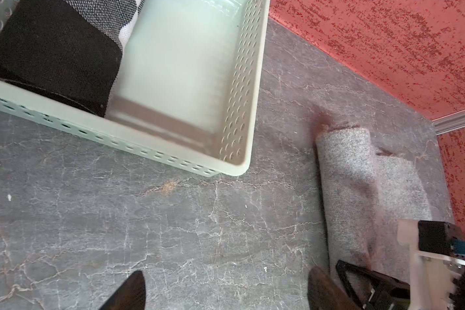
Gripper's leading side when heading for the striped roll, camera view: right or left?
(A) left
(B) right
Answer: A
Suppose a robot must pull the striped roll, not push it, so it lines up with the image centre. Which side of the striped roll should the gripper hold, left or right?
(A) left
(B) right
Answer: B
